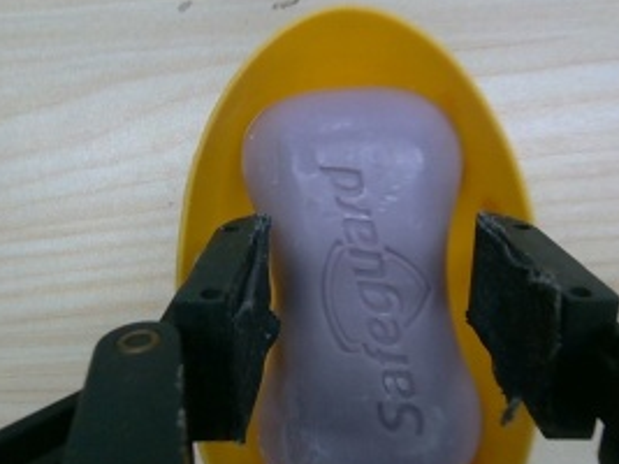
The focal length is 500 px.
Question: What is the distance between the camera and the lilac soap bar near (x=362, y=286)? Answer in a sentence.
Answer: Its depth is about 8.6 centimeters.

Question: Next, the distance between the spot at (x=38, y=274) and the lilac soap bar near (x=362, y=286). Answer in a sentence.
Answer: It's about 12.6 centimeters.

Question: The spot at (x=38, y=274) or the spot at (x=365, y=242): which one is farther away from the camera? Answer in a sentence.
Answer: The farther one is the spot at (x=38, y=274).

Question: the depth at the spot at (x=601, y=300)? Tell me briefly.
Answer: Looks like 6.8 centimeters.

